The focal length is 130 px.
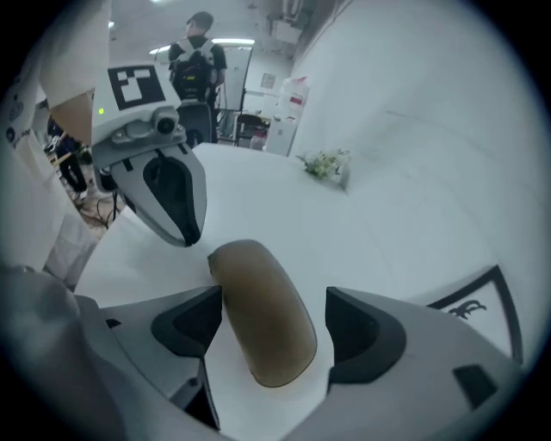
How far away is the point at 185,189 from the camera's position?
0.119 metres

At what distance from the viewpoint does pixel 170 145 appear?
10.7cm

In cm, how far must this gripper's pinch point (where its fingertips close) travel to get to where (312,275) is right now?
11.5

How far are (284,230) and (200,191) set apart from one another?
160 mm

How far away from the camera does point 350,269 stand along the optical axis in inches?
8.49

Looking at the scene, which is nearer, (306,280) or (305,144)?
(306,280)

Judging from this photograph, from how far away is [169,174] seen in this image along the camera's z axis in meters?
0.116

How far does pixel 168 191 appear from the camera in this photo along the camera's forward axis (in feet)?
0.386

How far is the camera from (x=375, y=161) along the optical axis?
12.21 inches

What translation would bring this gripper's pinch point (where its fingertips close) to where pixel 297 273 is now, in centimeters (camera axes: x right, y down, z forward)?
(4.3, 2.7, 8.5)

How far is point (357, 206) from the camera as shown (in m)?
0.371

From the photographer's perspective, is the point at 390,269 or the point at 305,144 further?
the point at 305,144

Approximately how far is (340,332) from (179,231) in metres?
0.141

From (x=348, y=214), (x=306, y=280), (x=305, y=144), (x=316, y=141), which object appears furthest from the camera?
(x=305, y=144)

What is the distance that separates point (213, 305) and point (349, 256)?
251 millimetres

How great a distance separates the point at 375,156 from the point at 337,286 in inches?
15.07

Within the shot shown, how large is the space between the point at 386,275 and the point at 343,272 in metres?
0.126

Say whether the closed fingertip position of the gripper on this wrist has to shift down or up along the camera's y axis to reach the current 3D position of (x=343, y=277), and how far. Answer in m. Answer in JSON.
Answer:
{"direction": "down", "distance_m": 0.044}

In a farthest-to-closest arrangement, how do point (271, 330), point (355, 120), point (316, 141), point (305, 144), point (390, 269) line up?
point (305, 144), point (316, 141), point (355, 120), point (390, 269), point (271, 330)

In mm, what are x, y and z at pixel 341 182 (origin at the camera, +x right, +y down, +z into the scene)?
(261, -154, 463)

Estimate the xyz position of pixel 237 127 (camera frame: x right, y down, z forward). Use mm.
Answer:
(-528, -1359, 1593)

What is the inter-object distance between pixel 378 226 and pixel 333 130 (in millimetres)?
537

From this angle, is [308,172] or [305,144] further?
[305,144]

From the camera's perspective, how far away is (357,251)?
0.248 m

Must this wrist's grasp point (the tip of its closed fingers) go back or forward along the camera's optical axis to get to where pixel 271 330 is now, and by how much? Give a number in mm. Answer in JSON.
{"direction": "back", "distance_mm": 44}

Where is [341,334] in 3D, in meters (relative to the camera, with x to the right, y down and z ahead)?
(0.036, 0.061, 0.053)

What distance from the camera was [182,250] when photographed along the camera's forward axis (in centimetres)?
17.0
